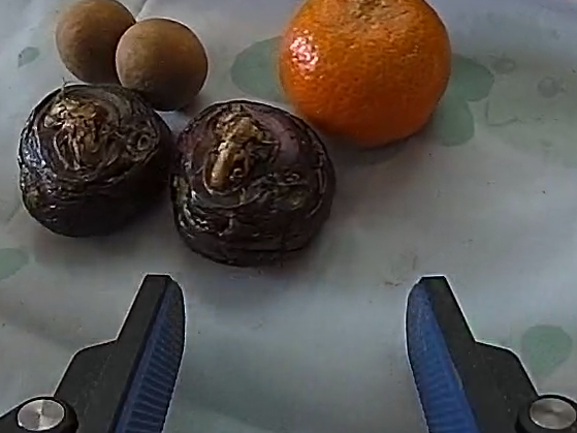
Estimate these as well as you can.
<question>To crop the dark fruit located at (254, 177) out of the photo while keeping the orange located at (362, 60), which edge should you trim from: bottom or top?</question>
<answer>bottom</answer>
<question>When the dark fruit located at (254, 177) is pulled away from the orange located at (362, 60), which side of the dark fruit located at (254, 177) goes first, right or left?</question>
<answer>left</answer>
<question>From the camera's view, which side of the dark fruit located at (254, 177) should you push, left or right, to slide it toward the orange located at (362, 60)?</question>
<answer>left</answer>
